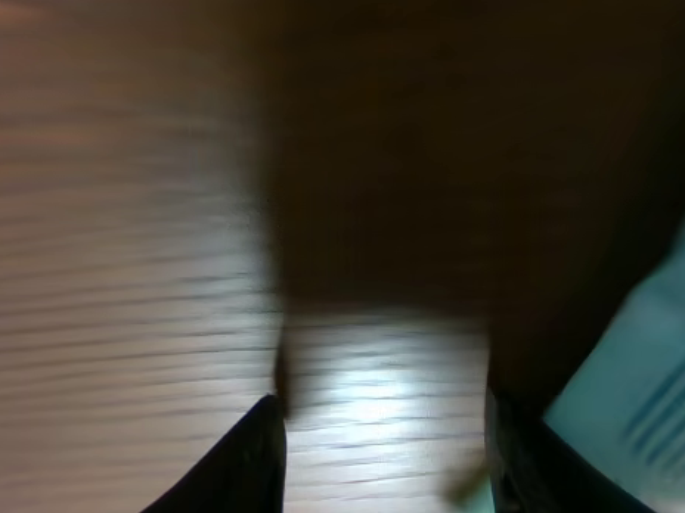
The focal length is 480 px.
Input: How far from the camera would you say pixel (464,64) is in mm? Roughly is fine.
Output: 74 mm
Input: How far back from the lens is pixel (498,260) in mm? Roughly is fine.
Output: 85 mm
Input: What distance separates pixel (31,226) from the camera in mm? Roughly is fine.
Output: 90 mm
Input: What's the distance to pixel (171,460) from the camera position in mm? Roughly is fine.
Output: 109 mm
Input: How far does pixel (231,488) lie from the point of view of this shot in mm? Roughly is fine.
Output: 65 mm
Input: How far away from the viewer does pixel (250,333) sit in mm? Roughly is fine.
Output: 95 mm
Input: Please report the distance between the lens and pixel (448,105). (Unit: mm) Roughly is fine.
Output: 76 mm
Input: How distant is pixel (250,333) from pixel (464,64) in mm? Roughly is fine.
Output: 62 mm
